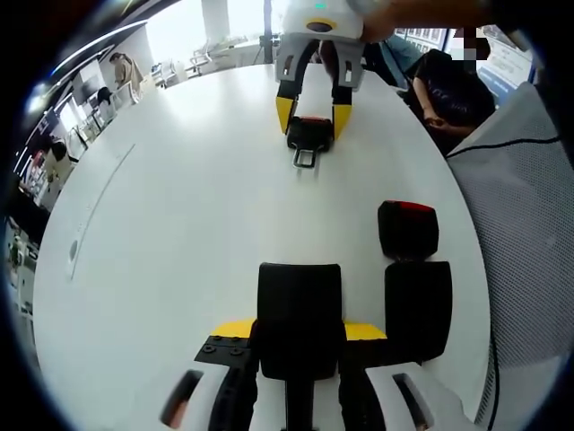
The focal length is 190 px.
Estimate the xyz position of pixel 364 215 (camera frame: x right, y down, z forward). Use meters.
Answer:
(0.062, -0.013, 0.164)

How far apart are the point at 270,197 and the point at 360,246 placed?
9.1 cm

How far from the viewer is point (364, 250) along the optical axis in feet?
0.488

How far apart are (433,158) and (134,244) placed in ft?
1.295

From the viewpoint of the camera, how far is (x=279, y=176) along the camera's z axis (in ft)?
0.606

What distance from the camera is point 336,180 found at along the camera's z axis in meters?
0.183

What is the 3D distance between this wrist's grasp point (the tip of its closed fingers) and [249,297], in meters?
0.042

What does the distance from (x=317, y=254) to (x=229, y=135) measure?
196 millimetres

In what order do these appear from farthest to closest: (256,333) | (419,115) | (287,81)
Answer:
(419,115), (287,81), (256,333)

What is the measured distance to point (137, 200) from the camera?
0.177 m

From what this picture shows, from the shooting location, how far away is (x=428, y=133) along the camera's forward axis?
0.788 ft

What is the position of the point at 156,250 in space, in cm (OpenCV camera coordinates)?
(-13.6, 2.1, 14.8)

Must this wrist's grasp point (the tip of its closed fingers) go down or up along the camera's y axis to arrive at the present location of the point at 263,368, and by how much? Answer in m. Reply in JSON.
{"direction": "down", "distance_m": 0.020}

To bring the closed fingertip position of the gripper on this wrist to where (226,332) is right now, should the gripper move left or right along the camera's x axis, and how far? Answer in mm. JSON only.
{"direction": "left", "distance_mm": 40}

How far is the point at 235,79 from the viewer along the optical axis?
0.354 metres

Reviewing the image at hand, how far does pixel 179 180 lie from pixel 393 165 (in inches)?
9.91

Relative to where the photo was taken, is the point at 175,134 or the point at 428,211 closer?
the point at 428,211

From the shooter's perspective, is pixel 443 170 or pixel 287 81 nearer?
pixel 287 81

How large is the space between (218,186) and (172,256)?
0.275 feet

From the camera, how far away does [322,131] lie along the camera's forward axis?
0.192 metres

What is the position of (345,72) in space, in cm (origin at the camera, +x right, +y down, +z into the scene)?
(5.4, -17.3, 15.2)

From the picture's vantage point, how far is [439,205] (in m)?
0.171

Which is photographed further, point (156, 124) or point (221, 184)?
point (156, 124)

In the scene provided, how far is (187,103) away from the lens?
0.989ft

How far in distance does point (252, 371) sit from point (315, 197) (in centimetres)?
14.6

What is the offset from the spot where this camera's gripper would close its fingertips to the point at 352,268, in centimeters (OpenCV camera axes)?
(4.1, -2.7, 2.6)

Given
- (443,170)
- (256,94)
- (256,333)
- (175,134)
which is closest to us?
(256,333)
